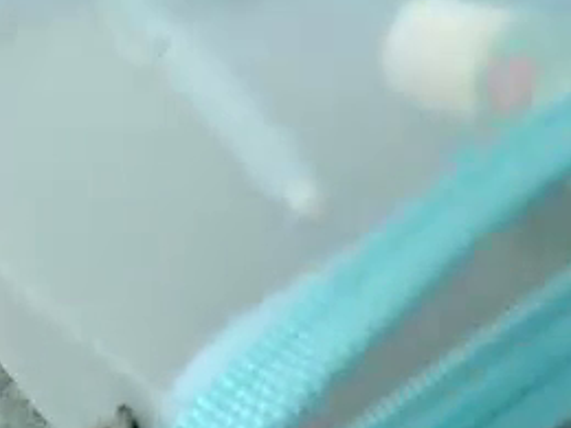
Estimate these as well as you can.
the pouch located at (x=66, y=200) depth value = 22.2 cm
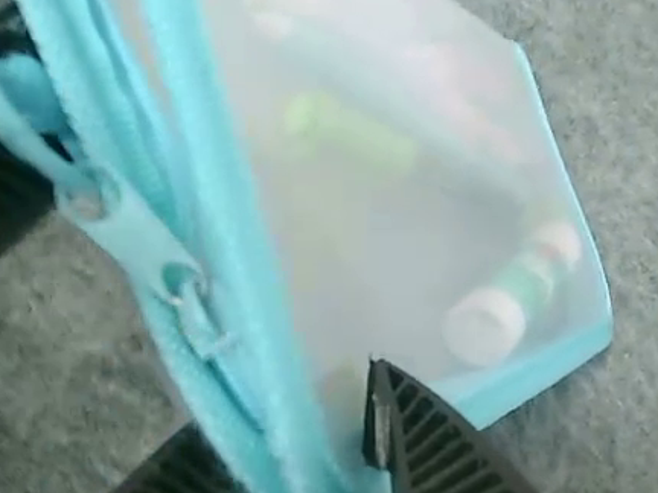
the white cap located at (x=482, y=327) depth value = 23.0 cm
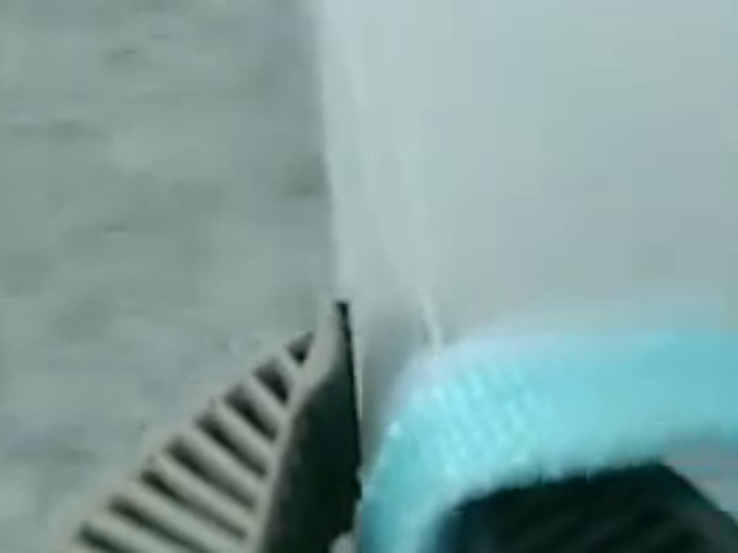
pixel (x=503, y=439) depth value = 10.1 cm
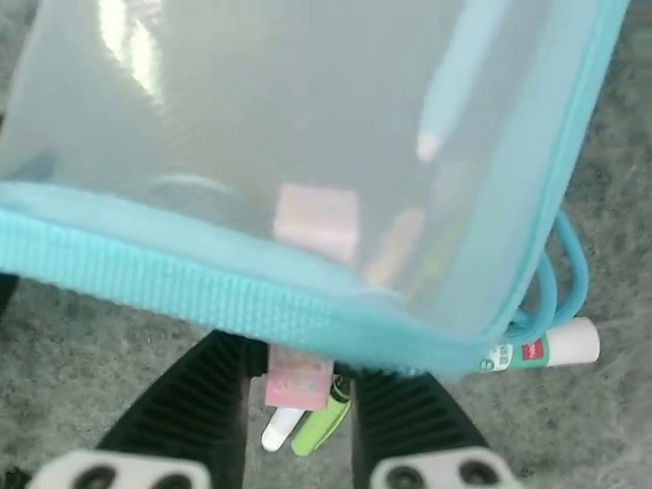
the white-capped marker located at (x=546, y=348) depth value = 20.2 cm
